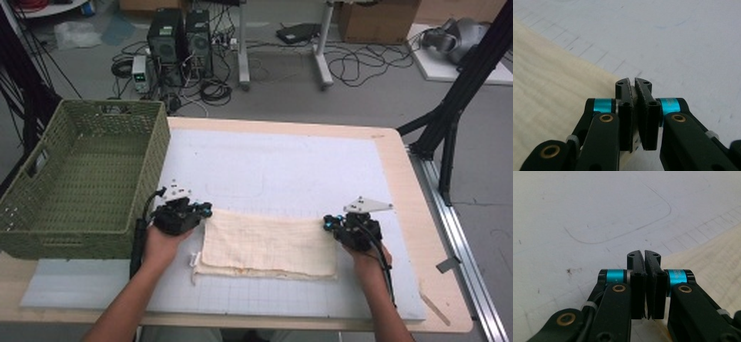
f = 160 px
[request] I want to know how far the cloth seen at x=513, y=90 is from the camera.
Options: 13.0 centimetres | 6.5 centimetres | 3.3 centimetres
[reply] 13.0 centimetres
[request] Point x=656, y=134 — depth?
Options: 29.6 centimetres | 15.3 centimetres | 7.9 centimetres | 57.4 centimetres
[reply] 7.9 centimetres
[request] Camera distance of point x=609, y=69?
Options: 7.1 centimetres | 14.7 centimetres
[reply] 14.7 centimetres
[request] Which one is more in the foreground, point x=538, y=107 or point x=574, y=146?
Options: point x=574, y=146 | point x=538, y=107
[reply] point x=574, y=146
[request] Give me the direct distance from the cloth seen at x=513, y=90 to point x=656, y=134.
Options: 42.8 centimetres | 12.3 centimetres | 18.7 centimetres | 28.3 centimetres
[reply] 12.3 centimetres
